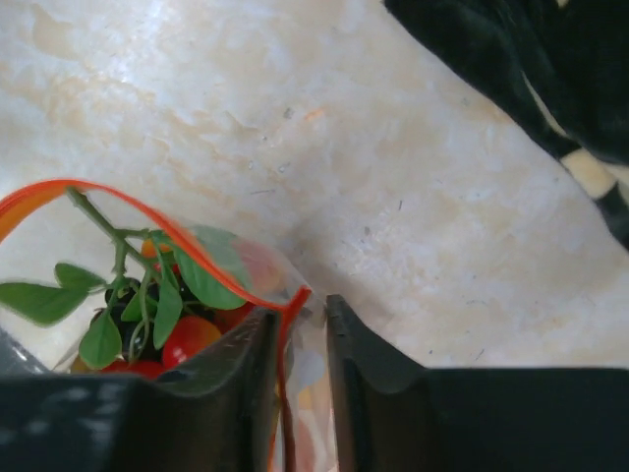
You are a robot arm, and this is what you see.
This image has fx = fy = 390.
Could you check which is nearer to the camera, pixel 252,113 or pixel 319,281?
Pretty sure it's pixel 252,113.

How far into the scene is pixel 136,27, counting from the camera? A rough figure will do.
That's 26 centimeters.

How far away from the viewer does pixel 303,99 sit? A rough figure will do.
Pixel 303,99 sits about 27 centimeters away.

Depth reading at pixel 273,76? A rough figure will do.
Somewhere near 26 centimeters.

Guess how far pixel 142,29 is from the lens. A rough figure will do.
That's 26 centimeters.

